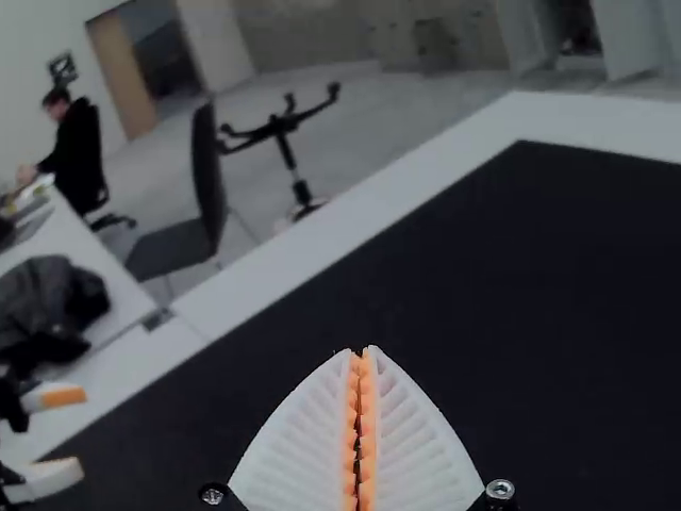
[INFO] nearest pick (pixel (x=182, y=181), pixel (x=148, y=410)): pixel (x=148, y=410)
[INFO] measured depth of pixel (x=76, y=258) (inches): 47
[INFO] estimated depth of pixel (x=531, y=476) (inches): 14
